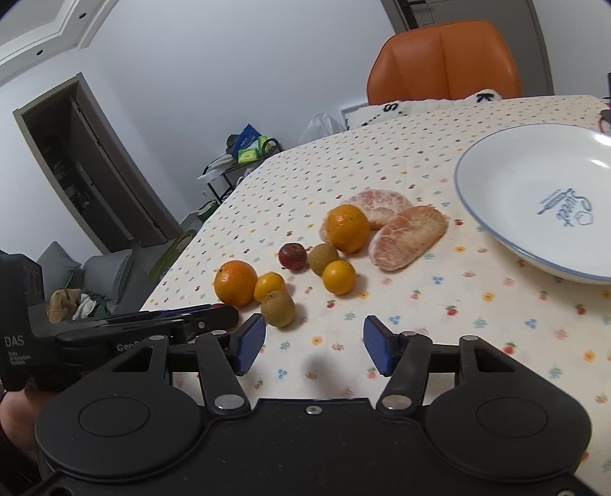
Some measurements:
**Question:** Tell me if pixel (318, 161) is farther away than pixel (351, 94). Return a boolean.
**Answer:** false

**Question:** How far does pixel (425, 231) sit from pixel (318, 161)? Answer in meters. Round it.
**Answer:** 0.28 m

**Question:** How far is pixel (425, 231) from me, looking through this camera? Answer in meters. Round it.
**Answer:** 0.21 m

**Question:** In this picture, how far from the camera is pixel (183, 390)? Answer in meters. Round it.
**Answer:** 0.20 m

